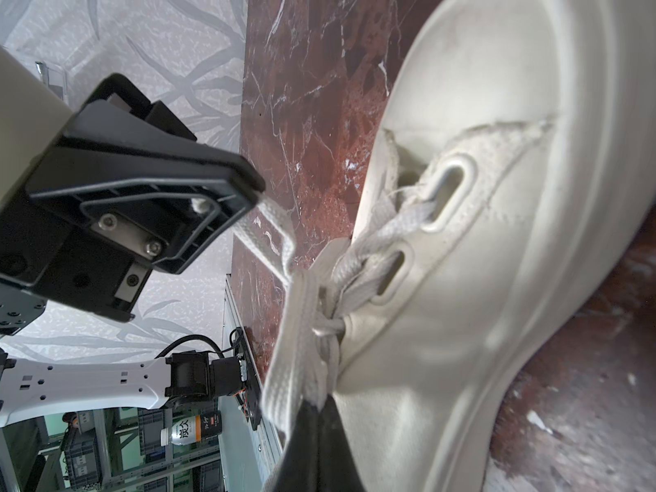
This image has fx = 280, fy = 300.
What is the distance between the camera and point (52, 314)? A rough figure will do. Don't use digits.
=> six hundred thirty millimetres
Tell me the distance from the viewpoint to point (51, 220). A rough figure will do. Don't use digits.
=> one hundred one millimetres
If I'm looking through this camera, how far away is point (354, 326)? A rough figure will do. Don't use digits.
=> one hundred four millimetres
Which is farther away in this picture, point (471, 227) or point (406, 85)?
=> point (406, 85)
